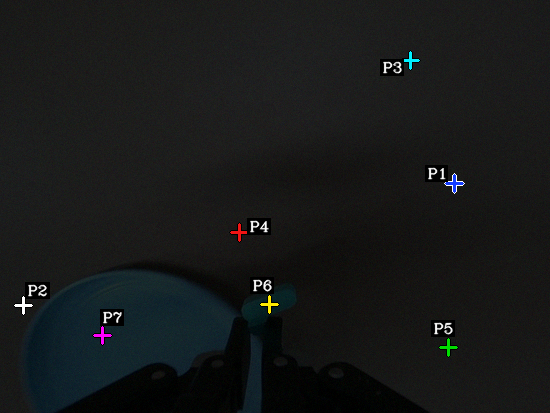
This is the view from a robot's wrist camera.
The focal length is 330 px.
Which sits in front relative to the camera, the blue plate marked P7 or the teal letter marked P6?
the teal letter

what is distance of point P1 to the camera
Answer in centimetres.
about 22.7 centimeters

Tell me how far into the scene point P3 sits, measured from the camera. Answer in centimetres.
about 21.0 centimeters

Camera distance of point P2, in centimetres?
about 27.5 centimeters

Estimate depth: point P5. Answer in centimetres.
about 25.9 centimeters

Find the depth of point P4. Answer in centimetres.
about 24.6 centimeters

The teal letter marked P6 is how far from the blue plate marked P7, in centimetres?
about 19.2 centimeters

